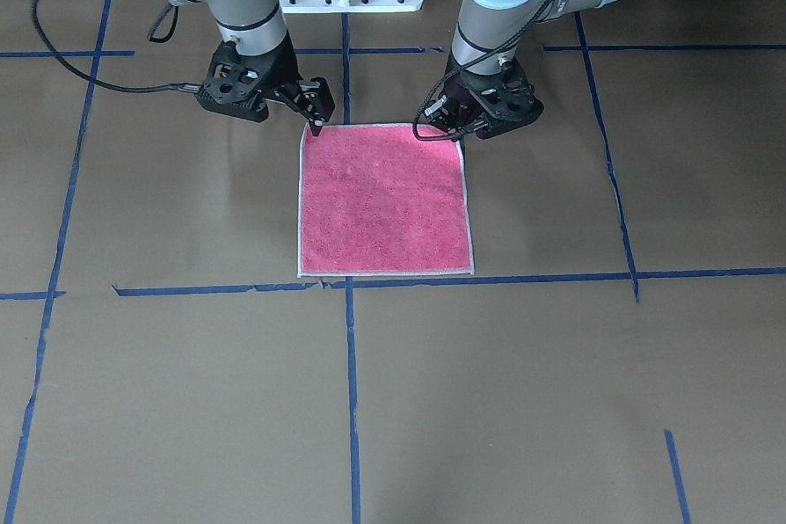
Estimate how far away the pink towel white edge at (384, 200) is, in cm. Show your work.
Actual size ≈ 24.6 cm
Edges: (300, 200), (468, 200)
Size in pixels = 468 − 300 = 168 px
Focal length ≈ 610 px
Depth = focal length × actual size ÷ size in pixels = 610 × 24.6 ÷ 168 = 89.3 cm
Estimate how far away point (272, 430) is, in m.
0.76
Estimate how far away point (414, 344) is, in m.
0.81
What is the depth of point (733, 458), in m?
0.76
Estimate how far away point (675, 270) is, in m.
0.87
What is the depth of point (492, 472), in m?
0.75
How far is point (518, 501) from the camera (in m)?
0.73
